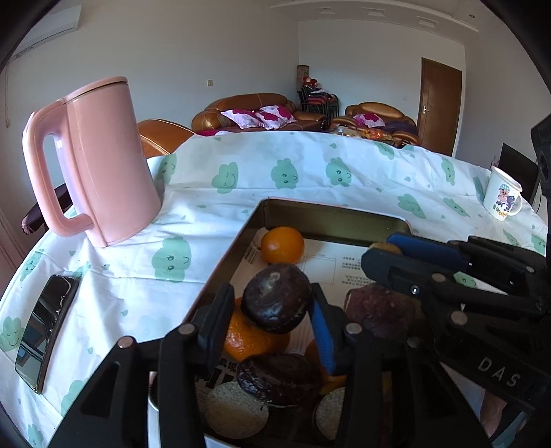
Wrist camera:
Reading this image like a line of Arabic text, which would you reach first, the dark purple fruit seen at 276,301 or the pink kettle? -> the dark purple fruit
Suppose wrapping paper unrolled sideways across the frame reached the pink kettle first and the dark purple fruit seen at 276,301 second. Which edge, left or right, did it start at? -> left
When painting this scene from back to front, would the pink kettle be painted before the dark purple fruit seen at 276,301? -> yes
